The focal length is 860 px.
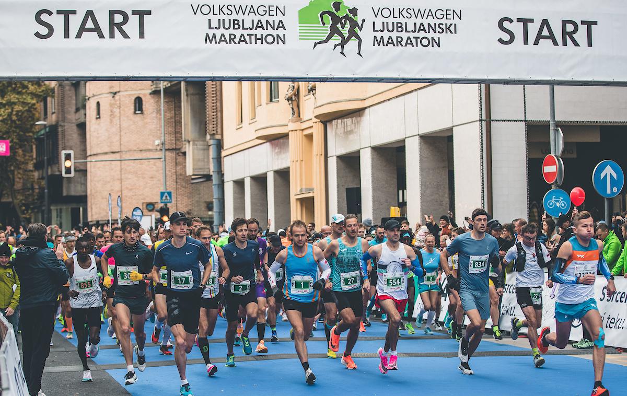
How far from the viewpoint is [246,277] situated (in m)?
12.8

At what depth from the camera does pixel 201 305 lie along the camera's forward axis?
1268 cm

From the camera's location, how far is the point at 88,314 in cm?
1213

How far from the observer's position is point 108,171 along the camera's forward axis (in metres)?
61.9

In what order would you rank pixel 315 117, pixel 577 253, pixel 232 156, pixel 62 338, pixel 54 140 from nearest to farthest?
pixel 577 253, pixel 62 338, pixel 315 117, pixel 232 156, pixel 54 140

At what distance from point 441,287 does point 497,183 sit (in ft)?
19.2

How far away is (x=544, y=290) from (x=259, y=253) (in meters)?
5.45

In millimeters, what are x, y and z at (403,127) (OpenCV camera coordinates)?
(2768, -2171, 26438)

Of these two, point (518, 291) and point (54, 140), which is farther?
point (54, 140)

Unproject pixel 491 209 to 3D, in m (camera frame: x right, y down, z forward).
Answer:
(4.62, 0.29, 22.14)

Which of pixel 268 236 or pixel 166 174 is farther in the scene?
pixel 166 174

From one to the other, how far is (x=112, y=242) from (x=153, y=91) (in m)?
44.1

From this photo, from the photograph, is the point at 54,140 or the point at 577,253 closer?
the point at 577,253

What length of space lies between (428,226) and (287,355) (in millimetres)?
6706

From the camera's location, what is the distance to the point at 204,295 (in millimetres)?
12695

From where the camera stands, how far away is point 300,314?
1149cm

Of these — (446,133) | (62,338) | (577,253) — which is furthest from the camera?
(446,133)

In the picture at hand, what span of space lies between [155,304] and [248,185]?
33846 mm

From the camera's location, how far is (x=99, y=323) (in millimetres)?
12258

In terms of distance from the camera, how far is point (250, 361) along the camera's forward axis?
42.9 feet

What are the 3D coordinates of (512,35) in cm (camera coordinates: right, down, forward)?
(270, -220, 1161)

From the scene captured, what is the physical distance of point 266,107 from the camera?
38.8 meters

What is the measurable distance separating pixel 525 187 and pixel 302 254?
40.0ft
